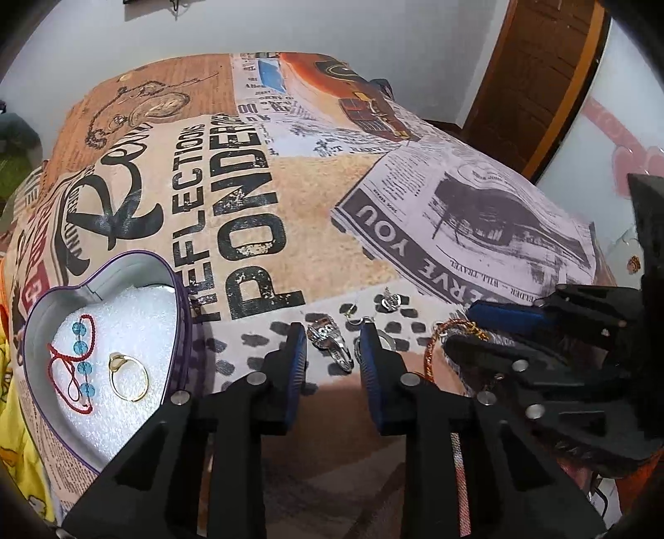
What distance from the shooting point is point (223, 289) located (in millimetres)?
128

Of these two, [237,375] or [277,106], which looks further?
[277,106]

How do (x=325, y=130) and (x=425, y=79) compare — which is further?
(x=425, y=79)

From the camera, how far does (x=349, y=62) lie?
3.664ft

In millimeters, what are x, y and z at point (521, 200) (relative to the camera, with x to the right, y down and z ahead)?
(183, -65, 193)

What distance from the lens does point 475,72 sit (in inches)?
52.43

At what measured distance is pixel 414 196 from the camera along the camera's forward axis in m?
0.20

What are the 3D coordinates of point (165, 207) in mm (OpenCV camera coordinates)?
(-112, -40, 139)

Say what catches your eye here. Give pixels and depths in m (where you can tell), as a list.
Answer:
- printed newspaper-pattern cloth (290, 178): 0.167 m
- silver earring (390, 301): 0.151 m
- heart-shaped tin (182, 307): 0.088 m
- gold ring (128, 375)
- brown door (535, 83)
- silver ring (332, 342)

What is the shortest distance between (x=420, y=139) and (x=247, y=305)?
36.4cm

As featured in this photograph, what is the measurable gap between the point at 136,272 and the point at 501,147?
208.2 cm

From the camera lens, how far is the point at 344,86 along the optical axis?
0.47 meters

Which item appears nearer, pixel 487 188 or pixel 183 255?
pixel 183 255

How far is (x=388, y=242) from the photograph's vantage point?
17.3 cm

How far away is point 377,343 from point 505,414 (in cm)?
5.7

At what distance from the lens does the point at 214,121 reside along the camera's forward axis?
0.758 ft

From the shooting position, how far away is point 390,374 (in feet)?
0.27

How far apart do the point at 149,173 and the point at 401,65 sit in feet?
5.64
